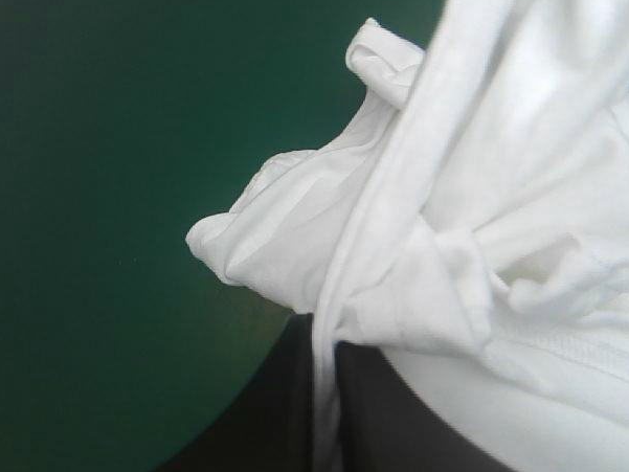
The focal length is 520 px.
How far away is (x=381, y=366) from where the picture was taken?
9.4 centimetres

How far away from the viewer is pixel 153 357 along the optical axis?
0.308m

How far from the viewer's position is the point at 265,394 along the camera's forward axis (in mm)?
85

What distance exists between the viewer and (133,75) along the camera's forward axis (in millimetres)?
373

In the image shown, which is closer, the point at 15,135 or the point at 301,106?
the point at 301,106

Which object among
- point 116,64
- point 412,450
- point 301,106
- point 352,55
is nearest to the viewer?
point 412,450

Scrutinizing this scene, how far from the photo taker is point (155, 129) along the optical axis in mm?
351

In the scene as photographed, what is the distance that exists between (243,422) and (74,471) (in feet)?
0.947

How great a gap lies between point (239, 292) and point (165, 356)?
5.9cm

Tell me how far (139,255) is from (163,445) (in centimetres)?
11.3

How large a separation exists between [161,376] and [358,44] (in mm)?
213

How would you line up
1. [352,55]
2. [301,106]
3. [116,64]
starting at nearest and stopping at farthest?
[352,55], [301,106], [116,64]

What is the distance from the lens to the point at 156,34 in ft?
1.226

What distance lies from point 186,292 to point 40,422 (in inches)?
5.04

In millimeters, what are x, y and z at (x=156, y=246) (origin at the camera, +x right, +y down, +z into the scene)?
(-99, 6, 327)

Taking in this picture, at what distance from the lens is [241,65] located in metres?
0.334

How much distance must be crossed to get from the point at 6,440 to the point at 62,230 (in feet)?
0.452

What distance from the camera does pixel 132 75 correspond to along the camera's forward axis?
37.3cm

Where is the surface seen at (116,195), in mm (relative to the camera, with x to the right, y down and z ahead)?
(-134, -28, 351)

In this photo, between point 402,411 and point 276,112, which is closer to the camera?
point 402,411

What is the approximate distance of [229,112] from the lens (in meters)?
0.328

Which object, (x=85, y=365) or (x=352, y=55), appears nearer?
(x=352, y=55)

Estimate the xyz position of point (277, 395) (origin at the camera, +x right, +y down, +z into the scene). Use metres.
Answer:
(-0.006, 0.026, 0.085)
